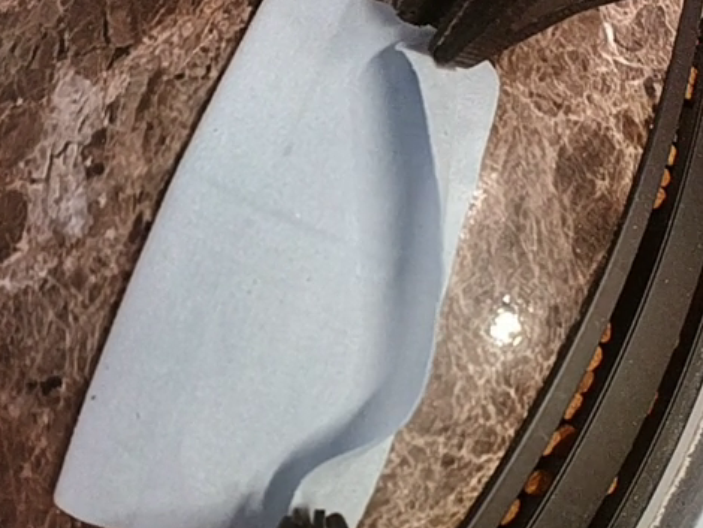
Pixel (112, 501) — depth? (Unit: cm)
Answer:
9.1
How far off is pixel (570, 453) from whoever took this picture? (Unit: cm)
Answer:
12.3
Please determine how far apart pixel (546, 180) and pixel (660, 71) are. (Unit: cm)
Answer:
7.3
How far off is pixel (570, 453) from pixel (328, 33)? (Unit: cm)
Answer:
12.3
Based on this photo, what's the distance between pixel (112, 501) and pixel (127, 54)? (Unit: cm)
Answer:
9.9
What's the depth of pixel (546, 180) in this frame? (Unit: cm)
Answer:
12.7
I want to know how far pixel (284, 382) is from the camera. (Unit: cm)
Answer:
10.3
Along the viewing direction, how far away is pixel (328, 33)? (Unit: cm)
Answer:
11.3
